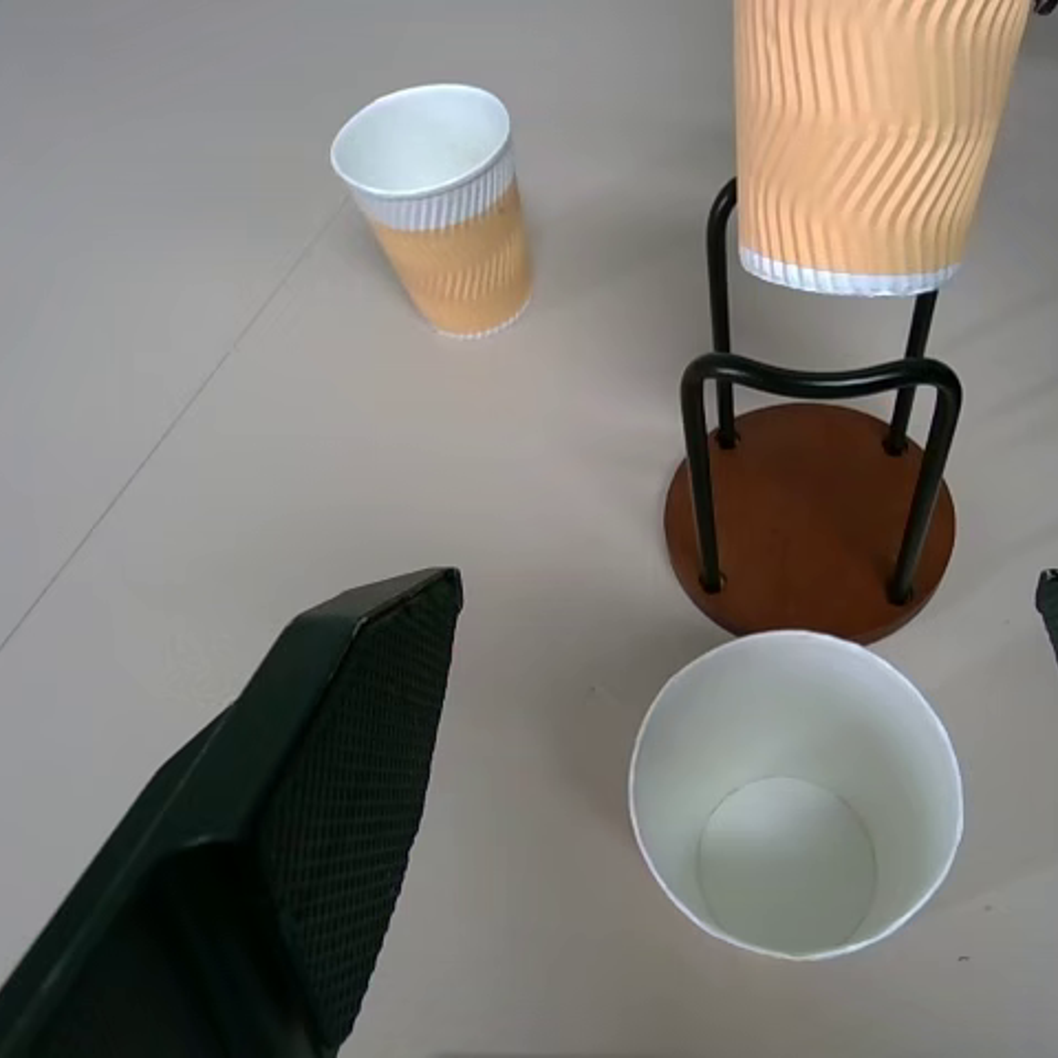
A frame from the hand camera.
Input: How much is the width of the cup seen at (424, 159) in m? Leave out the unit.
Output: 0.062
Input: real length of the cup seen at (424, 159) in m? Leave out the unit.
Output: 0.101
